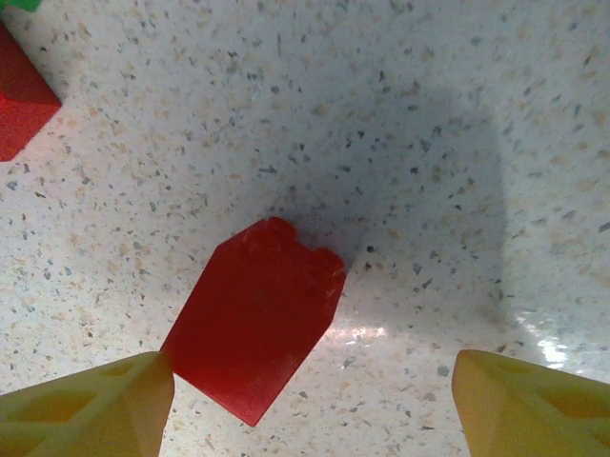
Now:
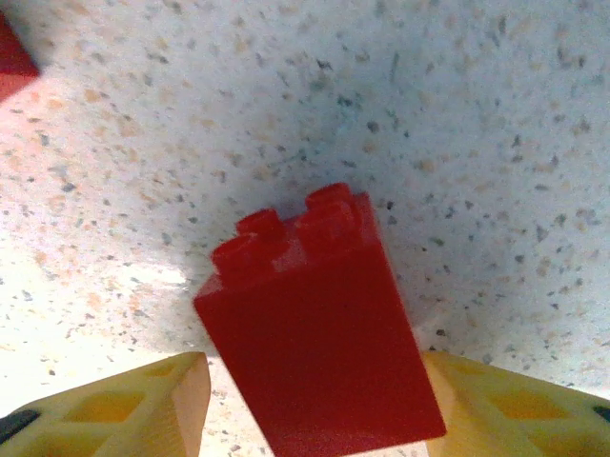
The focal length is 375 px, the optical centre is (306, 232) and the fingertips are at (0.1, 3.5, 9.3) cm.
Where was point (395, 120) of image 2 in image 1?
[289, 81]
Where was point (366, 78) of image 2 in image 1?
[262, 56]
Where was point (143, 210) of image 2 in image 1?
[135, 187]
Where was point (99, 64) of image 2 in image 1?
[95, 89]
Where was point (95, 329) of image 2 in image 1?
[115, 291]
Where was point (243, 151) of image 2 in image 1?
[192, 128]
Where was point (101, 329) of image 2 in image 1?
[119, 291]
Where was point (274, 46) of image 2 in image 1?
[199, 50]
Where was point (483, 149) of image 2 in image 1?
[359, 87]
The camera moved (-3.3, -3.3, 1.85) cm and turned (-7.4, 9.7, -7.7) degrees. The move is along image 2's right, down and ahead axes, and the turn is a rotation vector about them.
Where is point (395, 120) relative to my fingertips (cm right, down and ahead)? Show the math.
Match in image 1: (289, 81)
Lens distortion: small
Corrected for the turn = (289, 81) rotated by (7.4, -9.7, 7.7) degrees = (247, 12)
Disparity in x = 247 - 395 = -148 px
Pixels from centre = 247 - 306 = -59 px
Depth = (focal length * move right - pixels from centre * move ahead) / disparity = (375 * (-3.3) - (-59) * 1.85) / (-148) = (-1237.5 - (-109.15)) / (-148) = -1128.35 / (-148) = 7.6 cm
Right of the camera = (x - centre x) * depth / focal length = (395 - 306) * 7.6 / 375 = 1.8 cm
Down from the camera = (y - centre y) * depth / focal length = (120 - 232) * 7.6 / 375 = -2.3 cm
From the fingertips = (right, down, depth) - fingertips = (1.8, -2.3, 7.6) - (0.1, 3.5, 9.3) = (1.7, -5.8, -1.7) cm
Is that point where the fingertips would close? no
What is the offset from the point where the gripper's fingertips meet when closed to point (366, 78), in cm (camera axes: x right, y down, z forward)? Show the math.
Match in image 1: (262, 56)
Lens distortion: small
Corrected for the turn = (262, 56) rotated by (7.4, -9.7, 7.7) degrees = (220, -24)
Disparity in x = 220 - 366 = -146 px
Pixels from centre = 220 - 306 = -86 px
Depth = (focal length * move right - pixels from centre * move ahead) / disparity = (375 * (-3.3) - (-86) * 1.85) / (-146) = (-1237.5 - (-159.1)) / (-146) = -1078.4 / (-146) = 7.4 cm
Right of the camera = (x - centre x) * depth / focal length = (366 - 306) * 7.4 / 375 = 1.2 cm
Down from the camera = (y - centre y) * depth / focal length = (78 - 232) * 7.4 / 375 = -3.0 cm
From the fingertips = (right, down, depth) - fingertips = (1.2, -3.0, 7.4) - (0.1, 3.5, 9.3) = (1.1, -6.5, -1.9) cm
Is that point where the fingertips would close? no
